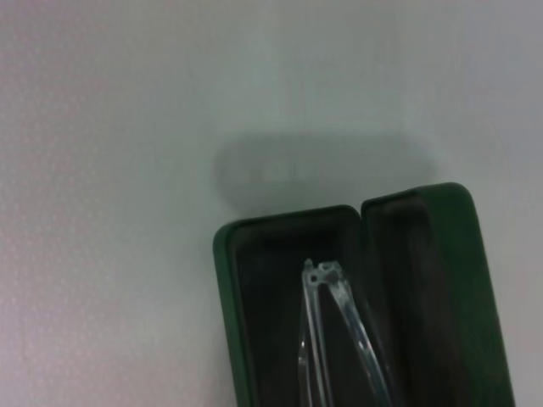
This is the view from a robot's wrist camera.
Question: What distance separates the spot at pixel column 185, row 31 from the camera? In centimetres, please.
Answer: Around 22.1 cm.

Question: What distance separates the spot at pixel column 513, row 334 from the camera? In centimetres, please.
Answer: Around 27.1 cm.

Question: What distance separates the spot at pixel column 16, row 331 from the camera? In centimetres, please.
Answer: Around 18.2 cm.

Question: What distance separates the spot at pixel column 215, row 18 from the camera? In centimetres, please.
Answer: Around 22.7 cm.

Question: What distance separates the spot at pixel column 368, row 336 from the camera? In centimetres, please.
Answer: Around 20.3 cm.

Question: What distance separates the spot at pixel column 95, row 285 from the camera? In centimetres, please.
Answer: Around 19.4 cm.

